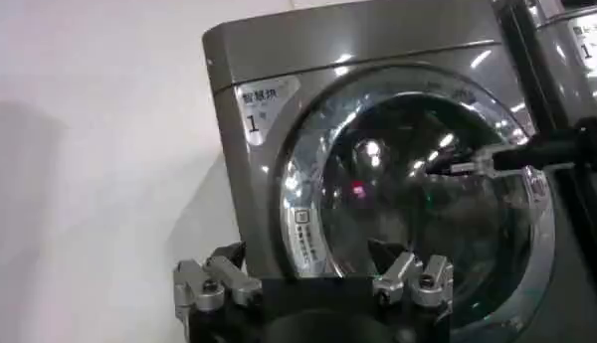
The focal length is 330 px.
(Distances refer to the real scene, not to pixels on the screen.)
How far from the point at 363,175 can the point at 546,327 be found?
0.46 m

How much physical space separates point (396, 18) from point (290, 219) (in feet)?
1.59

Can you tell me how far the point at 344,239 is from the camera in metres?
0.62

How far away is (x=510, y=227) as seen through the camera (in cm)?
65.7

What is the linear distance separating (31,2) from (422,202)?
184.1cm

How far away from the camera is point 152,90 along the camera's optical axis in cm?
145.6

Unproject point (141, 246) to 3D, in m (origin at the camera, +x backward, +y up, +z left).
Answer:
(-1.298, -0.298, 0.626)

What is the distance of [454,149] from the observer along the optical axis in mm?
695

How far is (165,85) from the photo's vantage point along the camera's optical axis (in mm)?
1471

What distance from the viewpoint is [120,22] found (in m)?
1.51

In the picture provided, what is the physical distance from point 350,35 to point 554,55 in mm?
498

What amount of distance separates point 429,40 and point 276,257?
1.808 ft

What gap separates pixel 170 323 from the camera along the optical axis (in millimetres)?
1250

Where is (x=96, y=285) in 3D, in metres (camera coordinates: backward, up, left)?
(-1.238, -0.438, 0.775)

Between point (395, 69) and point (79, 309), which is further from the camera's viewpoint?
point (79, 309)

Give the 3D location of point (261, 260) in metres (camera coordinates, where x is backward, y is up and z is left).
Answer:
(-0.593, -0.162, 0.068)

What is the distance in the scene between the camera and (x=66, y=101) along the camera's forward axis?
138.1 centimetres

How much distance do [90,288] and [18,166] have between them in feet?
1.87

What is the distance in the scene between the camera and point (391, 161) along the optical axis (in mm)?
685

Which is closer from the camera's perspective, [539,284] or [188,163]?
[539,284]

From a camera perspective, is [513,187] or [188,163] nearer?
[513,187]
